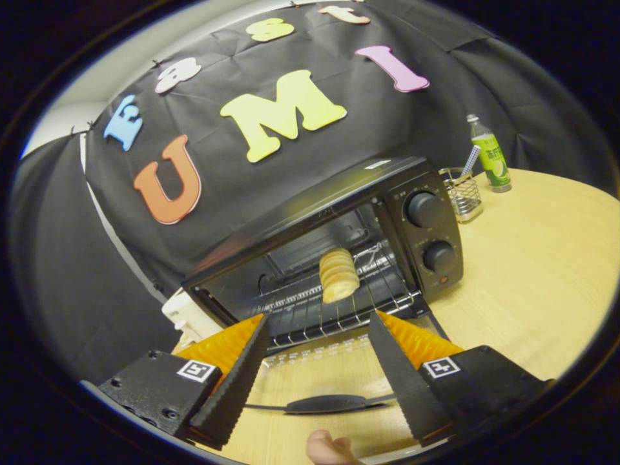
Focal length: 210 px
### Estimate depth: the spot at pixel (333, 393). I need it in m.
0.163 metres.

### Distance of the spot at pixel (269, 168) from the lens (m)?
0.575 metres.

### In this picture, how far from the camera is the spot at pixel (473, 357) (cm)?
5.5 centimetres.

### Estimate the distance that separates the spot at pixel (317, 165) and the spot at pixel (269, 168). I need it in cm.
13.6 centimetres.

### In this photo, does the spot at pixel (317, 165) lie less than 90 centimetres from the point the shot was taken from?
Yes.

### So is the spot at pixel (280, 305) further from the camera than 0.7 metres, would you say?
No.

